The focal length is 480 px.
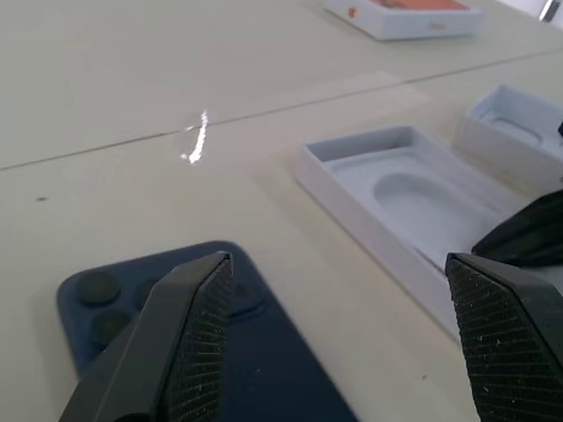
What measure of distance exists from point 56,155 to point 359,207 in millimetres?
156

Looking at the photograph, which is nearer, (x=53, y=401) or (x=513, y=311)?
(x=513, y=311)

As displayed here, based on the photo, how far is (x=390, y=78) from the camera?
0.418m

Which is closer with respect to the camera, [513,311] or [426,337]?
[513,311]

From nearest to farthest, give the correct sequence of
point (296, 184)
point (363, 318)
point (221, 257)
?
point (221, 257) < point (363, 318) < point (296, 184)

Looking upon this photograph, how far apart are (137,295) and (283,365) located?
0.058 m

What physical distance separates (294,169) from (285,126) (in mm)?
49

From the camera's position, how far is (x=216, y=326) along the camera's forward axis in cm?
8.8

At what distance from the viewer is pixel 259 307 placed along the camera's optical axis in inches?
7.19

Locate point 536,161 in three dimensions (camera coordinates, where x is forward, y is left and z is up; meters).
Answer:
(0.308, -0.167, 0.032)

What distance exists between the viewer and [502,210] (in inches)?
10.85

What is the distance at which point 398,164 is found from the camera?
29.9 centimetres

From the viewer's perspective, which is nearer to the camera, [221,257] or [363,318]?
[221,257]

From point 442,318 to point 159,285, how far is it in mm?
153

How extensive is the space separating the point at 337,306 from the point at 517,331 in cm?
13.3

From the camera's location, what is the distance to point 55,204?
0.220 metres

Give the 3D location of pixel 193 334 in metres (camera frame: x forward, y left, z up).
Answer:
(0.072, 0.013, -0.019)

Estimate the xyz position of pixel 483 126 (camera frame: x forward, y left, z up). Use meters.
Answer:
(0.325, -0.138, 0.058)

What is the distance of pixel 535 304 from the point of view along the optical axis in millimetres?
72

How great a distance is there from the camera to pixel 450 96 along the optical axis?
41.2cm

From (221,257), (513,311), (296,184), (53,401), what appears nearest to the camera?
(513,311)

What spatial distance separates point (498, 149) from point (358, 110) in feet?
0.333

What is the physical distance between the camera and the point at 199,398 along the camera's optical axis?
73 mm
